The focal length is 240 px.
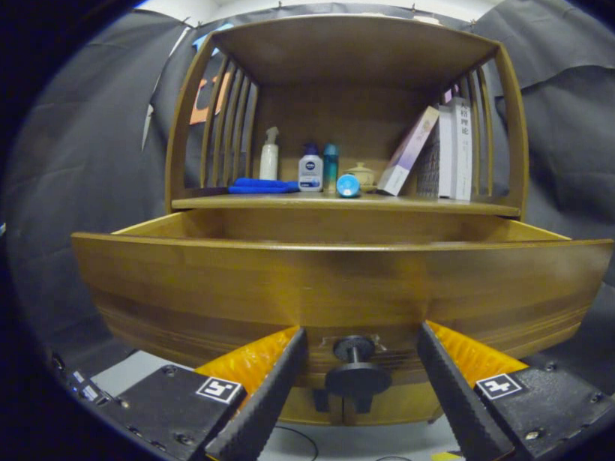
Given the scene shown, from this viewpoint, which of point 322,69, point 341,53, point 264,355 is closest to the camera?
point 264,355

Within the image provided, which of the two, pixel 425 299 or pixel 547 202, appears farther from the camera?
pixel 547 202

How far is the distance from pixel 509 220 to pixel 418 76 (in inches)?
19.42

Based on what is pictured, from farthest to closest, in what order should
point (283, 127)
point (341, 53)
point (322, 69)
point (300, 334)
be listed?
point (283, 127), point (322, 69), point (341, 53), point (300, 334)

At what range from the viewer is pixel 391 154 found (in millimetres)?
596

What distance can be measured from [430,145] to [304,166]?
0.318 m

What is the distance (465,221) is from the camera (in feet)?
1.217

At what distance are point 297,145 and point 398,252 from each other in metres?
0.585

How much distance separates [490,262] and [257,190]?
1.535 ft

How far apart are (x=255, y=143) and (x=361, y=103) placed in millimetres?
325

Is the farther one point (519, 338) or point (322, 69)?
point (322, 69)

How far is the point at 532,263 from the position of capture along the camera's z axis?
110 mm

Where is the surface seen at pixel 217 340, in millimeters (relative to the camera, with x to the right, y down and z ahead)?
(-74, 93, 156)

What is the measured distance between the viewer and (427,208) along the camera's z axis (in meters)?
0.280

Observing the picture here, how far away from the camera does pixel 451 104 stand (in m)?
0.394

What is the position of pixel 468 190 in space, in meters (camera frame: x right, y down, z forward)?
(0.329, -0.101, 0.415)

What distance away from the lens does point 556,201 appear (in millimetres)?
490

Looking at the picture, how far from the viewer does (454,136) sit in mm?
403

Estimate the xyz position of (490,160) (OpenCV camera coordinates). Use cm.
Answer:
(32.9, -15.5, 33.4)

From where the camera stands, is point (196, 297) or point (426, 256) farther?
point (196, 297)

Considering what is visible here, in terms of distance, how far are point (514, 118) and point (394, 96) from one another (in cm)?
40.4

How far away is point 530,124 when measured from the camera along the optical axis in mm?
535

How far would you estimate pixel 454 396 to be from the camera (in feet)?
0.196
